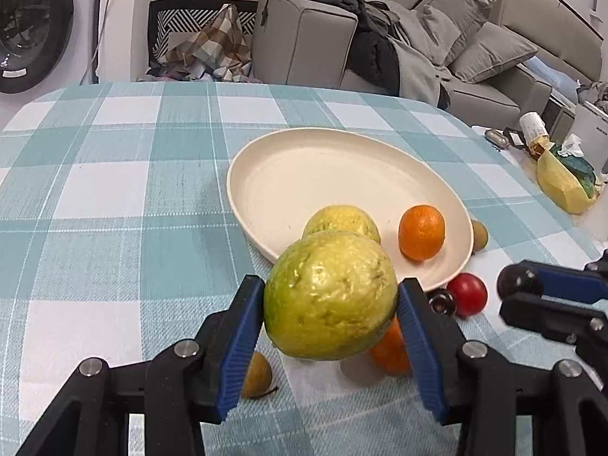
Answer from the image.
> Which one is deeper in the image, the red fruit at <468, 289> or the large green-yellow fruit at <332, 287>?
the red fruit
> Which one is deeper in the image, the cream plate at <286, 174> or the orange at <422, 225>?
the cream plate
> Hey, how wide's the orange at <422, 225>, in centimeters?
approx. 3.4cm
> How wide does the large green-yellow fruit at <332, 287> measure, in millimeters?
approx. 46mm
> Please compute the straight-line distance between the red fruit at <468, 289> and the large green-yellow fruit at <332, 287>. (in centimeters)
approx. 13.7cm
